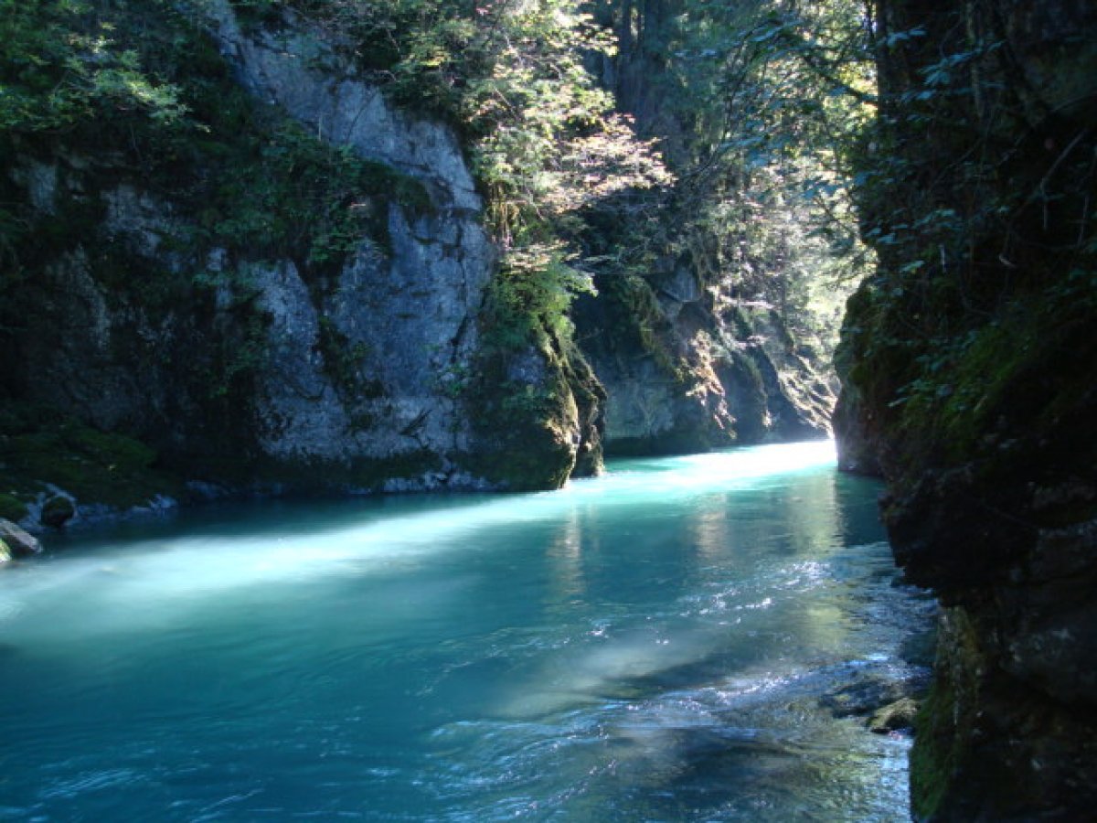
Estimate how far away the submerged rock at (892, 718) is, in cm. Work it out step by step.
Endpoints: (867, 721), (918, 712)
Real size ≈ 29.0 cm
Size in the image = √((918 − 867)² + (721 − 712)²) = 52 px
Focal length ≈ 800 px
Distance = focal length × real size ÷ size in the image = 800 × 29.0 ÷ 52 = 446.2 cm
